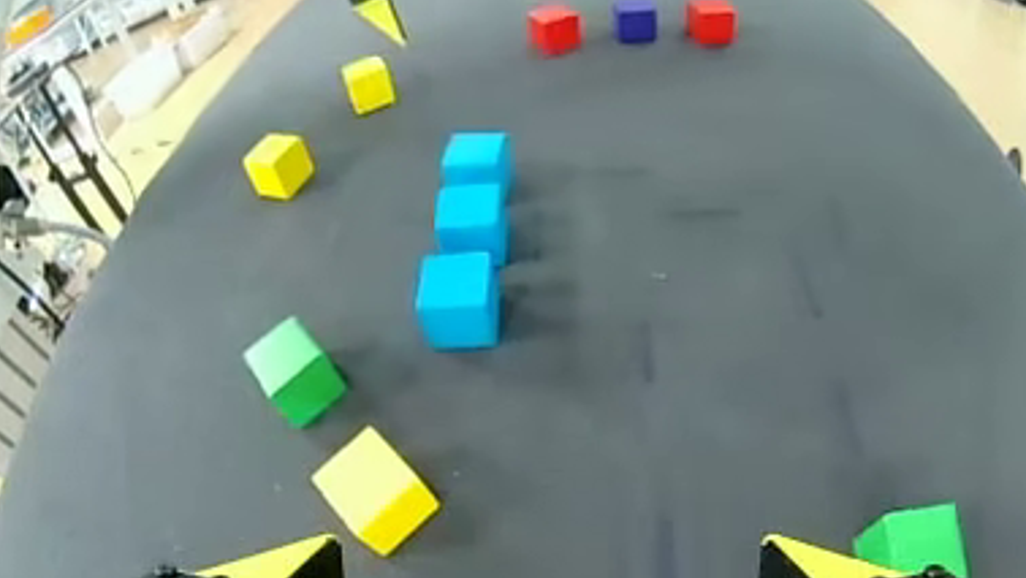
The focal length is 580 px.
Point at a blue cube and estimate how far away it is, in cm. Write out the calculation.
Position in the image: (460, 283)
Opposite edges: (457, 253), (457, 348)
Size in pixels = 348 − 253 = 95 px
Real size ≈ 4.1 cm
Distance = focal length × real size ÷ size in pixels = 580 × 4.1 ÷ 95 = 25.0 cm
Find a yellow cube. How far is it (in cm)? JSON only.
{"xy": [375, 492], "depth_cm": 18.4}
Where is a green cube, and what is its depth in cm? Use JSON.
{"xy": [297, 375], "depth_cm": 21.5}
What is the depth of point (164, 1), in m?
3.088
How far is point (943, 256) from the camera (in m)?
0.271
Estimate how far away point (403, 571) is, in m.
0.197
